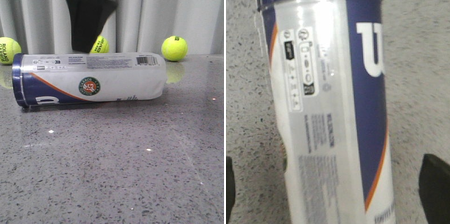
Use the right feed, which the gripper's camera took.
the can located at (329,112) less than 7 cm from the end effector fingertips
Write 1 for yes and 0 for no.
1
